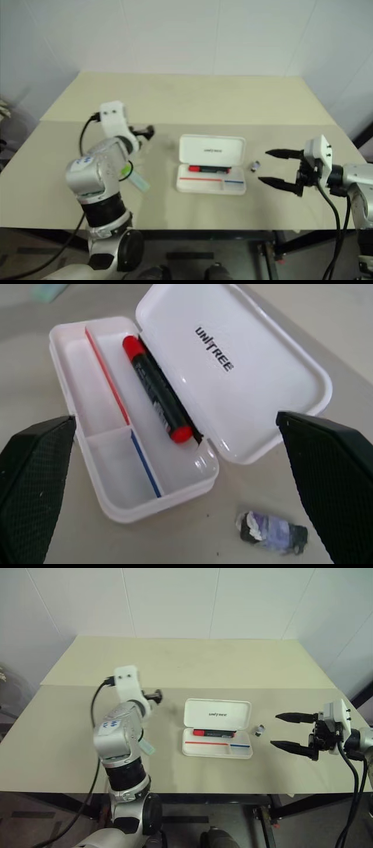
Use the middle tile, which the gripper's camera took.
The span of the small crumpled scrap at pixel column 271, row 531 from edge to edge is 2.1 centimeters.
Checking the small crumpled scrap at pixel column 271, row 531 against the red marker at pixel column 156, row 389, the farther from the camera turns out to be the red marker.
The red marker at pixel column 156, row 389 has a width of 1.6 centimeters.
